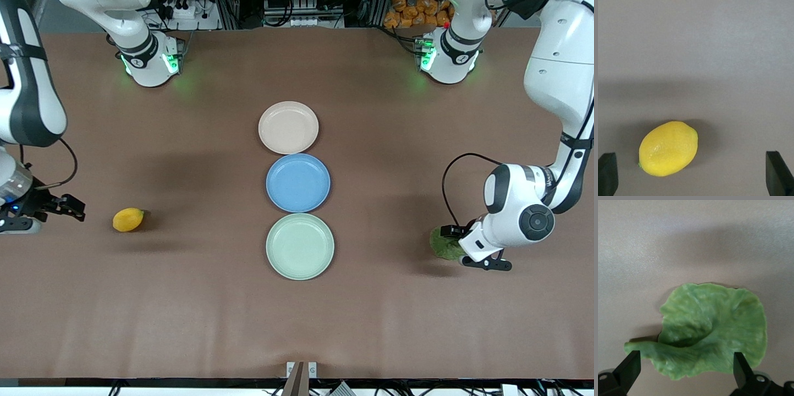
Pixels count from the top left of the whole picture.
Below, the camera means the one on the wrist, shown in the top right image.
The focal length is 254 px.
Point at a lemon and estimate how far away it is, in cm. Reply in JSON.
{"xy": [668, 148], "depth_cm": 32.1}
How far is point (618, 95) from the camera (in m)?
0.376
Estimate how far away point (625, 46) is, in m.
0.375
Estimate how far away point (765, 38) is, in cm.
37.5
